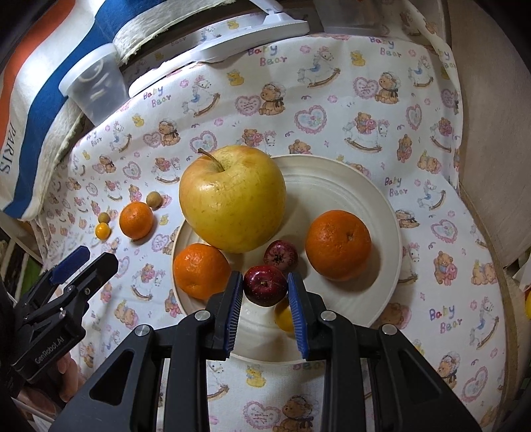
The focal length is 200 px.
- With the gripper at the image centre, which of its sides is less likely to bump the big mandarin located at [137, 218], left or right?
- Right.
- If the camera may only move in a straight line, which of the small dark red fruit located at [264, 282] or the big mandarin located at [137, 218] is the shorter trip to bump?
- The small dark red fruit.
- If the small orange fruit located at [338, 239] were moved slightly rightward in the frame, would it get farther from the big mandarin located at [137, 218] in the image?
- Yes.
